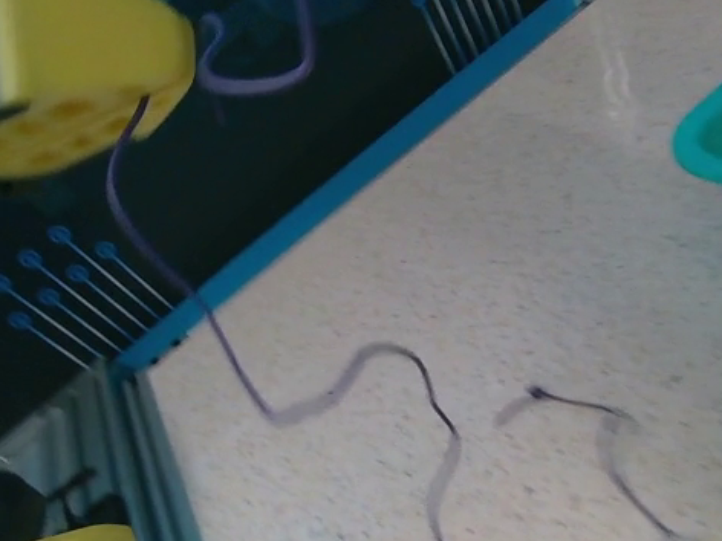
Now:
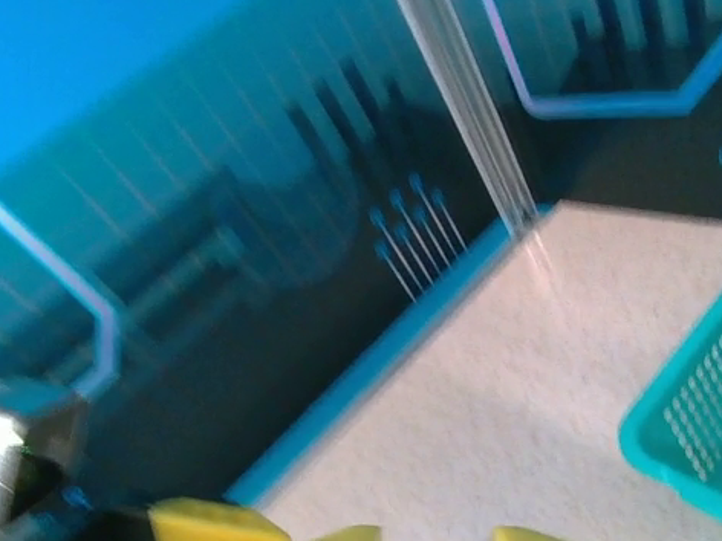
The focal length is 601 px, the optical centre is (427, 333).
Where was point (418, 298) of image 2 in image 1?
[456, 69]
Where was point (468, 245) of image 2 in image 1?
[526, 15]
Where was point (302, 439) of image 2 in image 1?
[309, 210]
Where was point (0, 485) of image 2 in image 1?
out of view
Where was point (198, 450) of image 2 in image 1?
[193, 203]
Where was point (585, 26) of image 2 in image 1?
out of view
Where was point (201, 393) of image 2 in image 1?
[197, 136]
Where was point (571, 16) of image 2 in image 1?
out of view
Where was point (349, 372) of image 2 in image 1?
[369, 144]
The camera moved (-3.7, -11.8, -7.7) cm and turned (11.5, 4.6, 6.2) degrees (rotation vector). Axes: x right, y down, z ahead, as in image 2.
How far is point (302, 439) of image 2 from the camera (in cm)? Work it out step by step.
Match in image 1: (309, 210)
Lens distortion: small
Corrected for the turn = (309, 210) rotated by (-11.5, -4.6, -6.2) degrees = (254, 347)
Shift in y = 347 - 439 = -92 px
Pixels from centre = 347 - 333 = 14 px
Depth = (focal length * move down - pixels from centre * move ahead) / shift = (601 * (-11.8) - 14 * (-7.7)) / (-92) = (-7091.8 - (-107.8)) / (-92) = -6984 / (-92) = 75.9 cm
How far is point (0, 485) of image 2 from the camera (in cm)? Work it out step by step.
Match in image 1: out of view, so can't triangulate
Depth by eye ~ 18.7 cm
